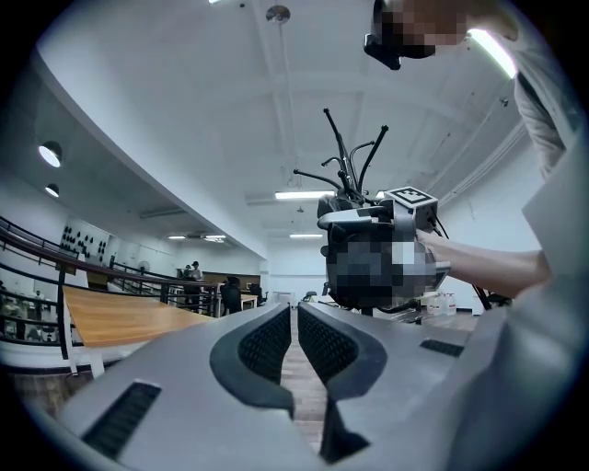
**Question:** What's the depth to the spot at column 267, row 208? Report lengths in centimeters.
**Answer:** The depth is 447.9 centimeters.

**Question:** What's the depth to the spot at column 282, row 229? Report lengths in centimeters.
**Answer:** The depth is 574.6 centimeters.

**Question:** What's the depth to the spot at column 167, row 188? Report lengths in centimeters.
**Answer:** The depth is 141.2 centimeters.

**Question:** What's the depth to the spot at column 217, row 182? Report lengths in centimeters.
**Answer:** The depth is 277.9 centimeters.

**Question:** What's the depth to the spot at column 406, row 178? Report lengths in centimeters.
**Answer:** The depth is 302.8 centimeters.

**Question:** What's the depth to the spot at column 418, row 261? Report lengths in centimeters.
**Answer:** The depth is 13.4 centimeters.

